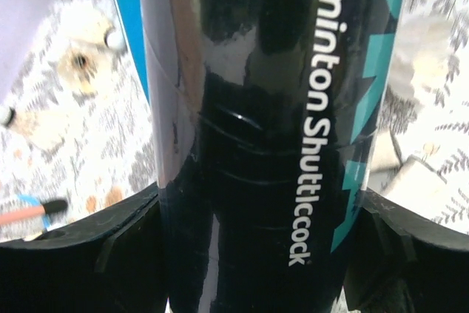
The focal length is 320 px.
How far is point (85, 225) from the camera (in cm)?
8.4
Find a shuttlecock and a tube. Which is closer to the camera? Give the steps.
Shuttlecock: at (40, 126), depth ≈ 42.7 cm
Tube: at (266, 83), depth ≈ 6.1 cm
Comparison: 6.1 < 42.7
Closer to the camera: tube
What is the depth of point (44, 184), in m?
0.438
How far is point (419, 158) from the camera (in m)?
0.247
